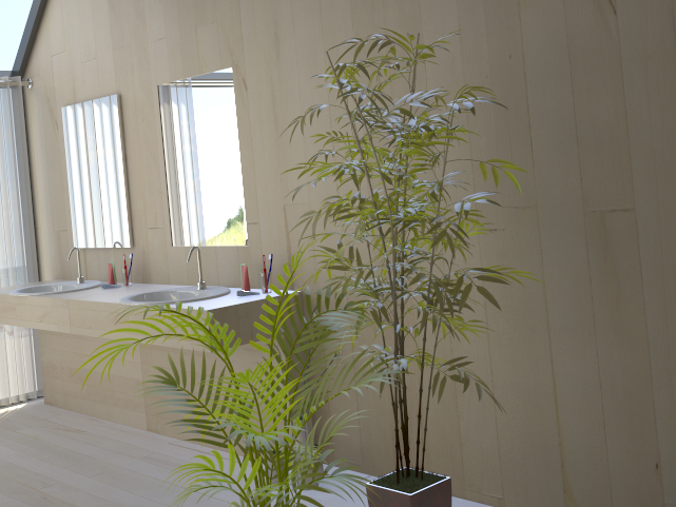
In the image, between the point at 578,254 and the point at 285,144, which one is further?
the point at 285,144

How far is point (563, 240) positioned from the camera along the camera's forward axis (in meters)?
3.24

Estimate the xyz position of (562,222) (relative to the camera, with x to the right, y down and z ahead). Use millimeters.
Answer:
(767, -108, 3237)

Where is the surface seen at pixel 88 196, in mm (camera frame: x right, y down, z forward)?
(-1491, -338, 5498)

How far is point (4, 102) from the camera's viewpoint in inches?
230

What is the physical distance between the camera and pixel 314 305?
13.8 ft

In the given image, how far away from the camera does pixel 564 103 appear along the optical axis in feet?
10.4

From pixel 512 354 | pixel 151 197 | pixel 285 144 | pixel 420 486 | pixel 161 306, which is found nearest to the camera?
pixel 161 306

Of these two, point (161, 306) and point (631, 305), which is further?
point (631, 305)

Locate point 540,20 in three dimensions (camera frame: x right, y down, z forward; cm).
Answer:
(70, -80, 318)

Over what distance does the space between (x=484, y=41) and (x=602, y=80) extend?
0.50 metres

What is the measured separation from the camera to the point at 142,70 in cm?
497

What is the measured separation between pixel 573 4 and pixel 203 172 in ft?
7.26

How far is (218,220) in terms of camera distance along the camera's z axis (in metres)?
4.64

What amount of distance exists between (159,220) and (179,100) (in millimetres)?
681

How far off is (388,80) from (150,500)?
2.20m

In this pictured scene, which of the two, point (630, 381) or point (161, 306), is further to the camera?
point (630, 381)

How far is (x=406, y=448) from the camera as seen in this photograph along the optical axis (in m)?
3.16

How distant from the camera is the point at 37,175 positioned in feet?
19.7

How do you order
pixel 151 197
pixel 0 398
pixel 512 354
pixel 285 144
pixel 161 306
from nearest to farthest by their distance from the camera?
1. pixel 161 306
2. pixel 512 354
3. pixel 285 144
4. pixel 151 197
5. pixel 0 398

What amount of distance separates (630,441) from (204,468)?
1.48m

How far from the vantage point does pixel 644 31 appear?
293 cm

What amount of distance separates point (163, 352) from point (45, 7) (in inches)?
93.8
